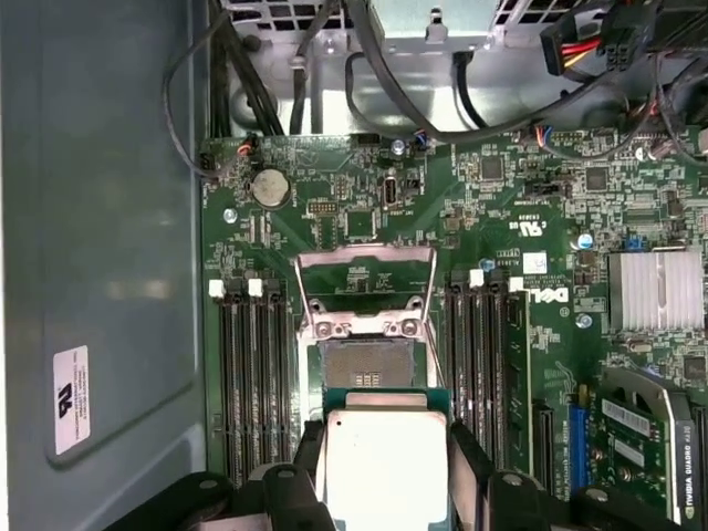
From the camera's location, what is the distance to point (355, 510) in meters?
0.148

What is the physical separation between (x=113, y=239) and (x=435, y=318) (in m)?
0.161

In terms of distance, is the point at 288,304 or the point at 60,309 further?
the point at 288,304

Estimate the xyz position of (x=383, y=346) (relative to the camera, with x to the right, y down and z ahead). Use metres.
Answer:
(0.017, 0.039, 0.238)

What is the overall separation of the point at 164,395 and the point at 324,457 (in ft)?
0.306

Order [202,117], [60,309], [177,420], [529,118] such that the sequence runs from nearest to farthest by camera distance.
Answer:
[60,309] < [177,420] < [529,118] < [202,117]

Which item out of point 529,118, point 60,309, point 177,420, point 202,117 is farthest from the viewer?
point 202,117

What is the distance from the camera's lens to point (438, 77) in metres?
0.257

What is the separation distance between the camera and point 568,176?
0.240 meters

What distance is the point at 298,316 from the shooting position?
243 mm

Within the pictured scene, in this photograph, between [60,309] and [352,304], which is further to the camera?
[352,304]

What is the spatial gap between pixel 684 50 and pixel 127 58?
9.93 inches

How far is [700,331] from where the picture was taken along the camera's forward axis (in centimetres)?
23.9

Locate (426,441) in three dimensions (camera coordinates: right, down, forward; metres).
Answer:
(0.025, 0.057, 0.147)

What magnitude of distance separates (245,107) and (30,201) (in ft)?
0.550

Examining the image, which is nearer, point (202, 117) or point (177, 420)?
point (177, 420)

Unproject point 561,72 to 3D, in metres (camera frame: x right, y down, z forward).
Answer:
(0.102, -0.098, 0.212)

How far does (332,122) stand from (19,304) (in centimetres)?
19.4

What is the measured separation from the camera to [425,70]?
0.257 m

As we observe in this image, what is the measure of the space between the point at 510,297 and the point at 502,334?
22 millimetres

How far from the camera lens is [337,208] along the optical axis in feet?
0.798

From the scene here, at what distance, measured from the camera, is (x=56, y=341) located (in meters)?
0.127

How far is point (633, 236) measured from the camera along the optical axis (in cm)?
24.0
